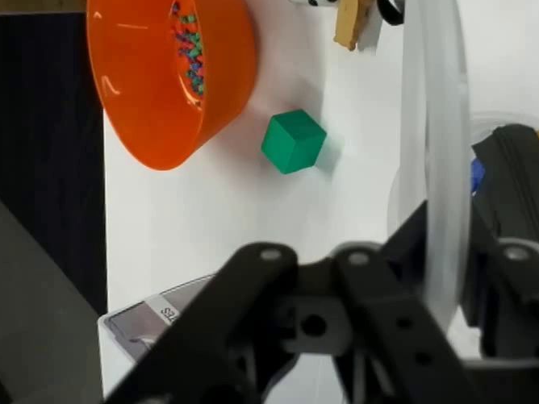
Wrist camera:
Tell me if the green block at pixel <294, 139> would slide into a 2 centimeters opening without touching the sides. -> No.
For this image, determine the depth of the green block at pixel <294, 139>. Measure in centimeters. -> 38.8 centimeters.
